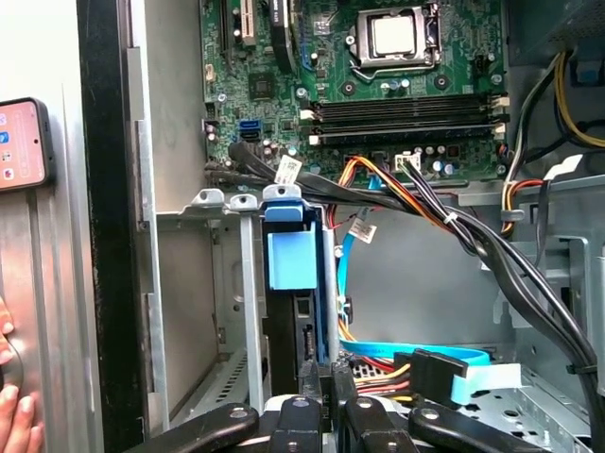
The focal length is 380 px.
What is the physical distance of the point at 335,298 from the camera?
0.182 m

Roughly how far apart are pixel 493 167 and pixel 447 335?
0.147 metres

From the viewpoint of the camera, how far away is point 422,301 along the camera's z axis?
1.065ft

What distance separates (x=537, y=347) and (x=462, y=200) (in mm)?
125

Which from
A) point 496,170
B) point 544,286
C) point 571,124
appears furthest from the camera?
point 496,170

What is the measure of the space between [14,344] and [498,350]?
440mm

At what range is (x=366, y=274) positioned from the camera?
0.327 m

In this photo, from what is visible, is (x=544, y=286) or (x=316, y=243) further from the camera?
(x=544, y=286)

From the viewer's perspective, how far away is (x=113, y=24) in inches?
6.11

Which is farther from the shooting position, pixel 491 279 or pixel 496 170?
pixel 491 279

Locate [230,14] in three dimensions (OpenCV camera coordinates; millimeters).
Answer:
(-59, -177, 304)

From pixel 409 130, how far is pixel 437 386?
18.3cm

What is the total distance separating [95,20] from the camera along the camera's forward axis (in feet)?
0.510

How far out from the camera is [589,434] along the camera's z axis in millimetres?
193

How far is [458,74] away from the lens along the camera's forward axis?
0.981 ft

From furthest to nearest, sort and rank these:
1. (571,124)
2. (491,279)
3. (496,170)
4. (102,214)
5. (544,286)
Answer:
(491,279) → (496,170) → (571,124) → (544,286) → (102,214)

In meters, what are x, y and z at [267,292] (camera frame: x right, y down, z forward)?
(-0.017, 0.029, 0.174)

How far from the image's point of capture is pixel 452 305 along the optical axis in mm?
323

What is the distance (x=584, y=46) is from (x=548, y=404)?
10.21 inches

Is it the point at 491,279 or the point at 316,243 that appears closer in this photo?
the point at 316,243

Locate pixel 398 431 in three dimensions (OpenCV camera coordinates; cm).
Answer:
(2.4, 5.1, 9.3)

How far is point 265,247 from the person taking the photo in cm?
17.2

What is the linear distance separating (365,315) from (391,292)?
3.1cm
